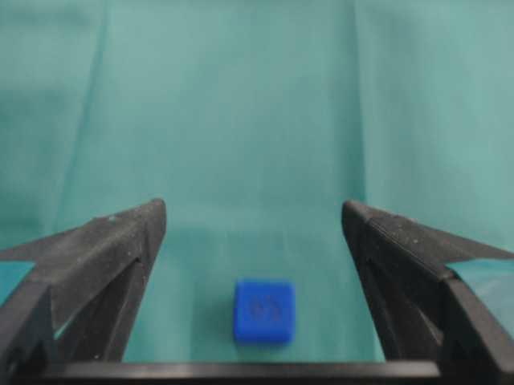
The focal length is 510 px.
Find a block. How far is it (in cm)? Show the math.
Position in the image: (264, 310)
Opposite edges: (264, 280), (264, 344)
Span in pixels = 344 - 280 = 64 px
True span: about 4.2 cm
Distance = focal length * true span / span in pixels = 510 * 4.2 / 64 = 33.5 cm
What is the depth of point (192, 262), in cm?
37.5
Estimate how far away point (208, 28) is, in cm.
46.8
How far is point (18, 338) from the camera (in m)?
0.087
